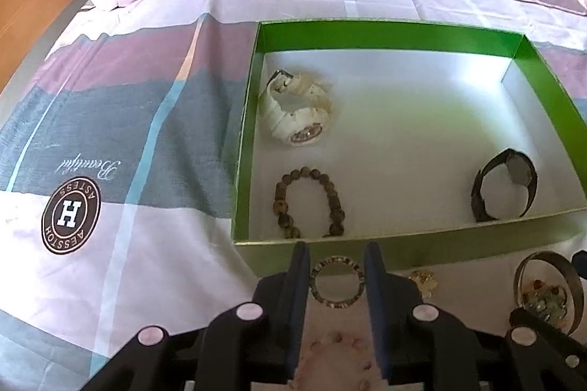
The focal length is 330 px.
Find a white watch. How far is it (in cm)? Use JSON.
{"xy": [295, 105], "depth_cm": 26.0}
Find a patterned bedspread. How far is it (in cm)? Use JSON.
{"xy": [133, 103], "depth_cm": 30.5}
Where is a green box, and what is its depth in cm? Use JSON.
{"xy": [462, 242], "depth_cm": 18.5}
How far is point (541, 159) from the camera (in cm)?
28.0
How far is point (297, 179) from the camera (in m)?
0.260
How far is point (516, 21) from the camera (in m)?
0.436
